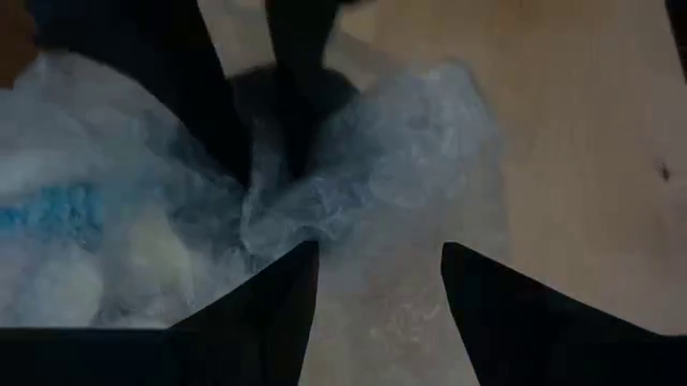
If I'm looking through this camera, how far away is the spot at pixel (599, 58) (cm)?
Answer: It's roughly 23.9 cm from the lens.
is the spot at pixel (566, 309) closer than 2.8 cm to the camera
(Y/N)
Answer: N
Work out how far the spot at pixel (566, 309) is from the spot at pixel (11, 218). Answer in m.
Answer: Just about 0.258 m.
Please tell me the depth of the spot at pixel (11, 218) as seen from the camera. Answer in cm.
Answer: Its depth is about 18.9 cm.
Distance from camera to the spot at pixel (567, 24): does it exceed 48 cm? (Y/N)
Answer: N
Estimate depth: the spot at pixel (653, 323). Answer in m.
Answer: Estimated at 0.185 m.
